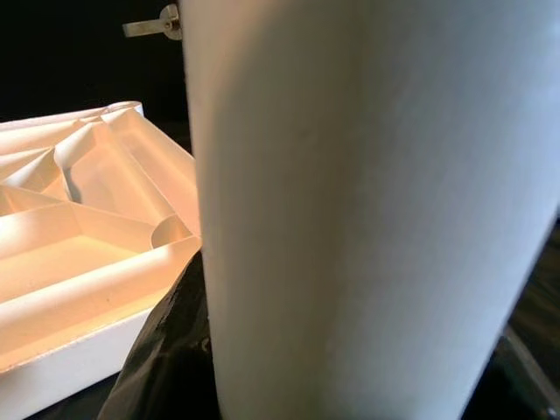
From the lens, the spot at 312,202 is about 4.9cm away.
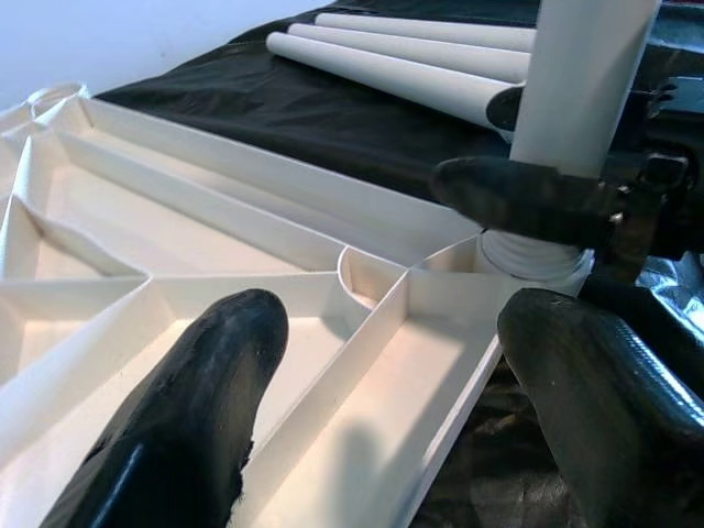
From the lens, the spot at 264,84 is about 49.8cm away.
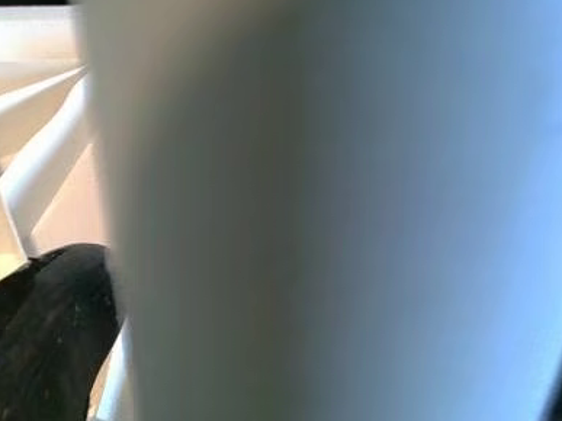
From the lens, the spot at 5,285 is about 7.7cm away.
